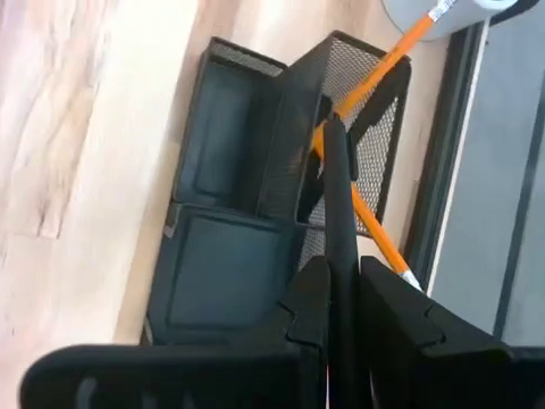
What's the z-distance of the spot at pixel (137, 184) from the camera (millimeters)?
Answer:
253 mm, roughly.
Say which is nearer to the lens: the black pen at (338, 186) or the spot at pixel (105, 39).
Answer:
It's the black pen at (338, 186).
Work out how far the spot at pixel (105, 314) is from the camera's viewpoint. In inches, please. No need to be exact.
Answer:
I'd say 10 in.
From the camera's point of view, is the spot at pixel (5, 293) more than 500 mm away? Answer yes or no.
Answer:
No
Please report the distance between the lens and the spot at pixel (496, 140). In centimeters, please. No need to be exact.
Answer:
152 cm, roughly.
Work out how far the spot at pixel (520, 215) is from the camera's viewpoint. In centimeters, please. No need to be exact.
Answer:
160 cm from the camera.
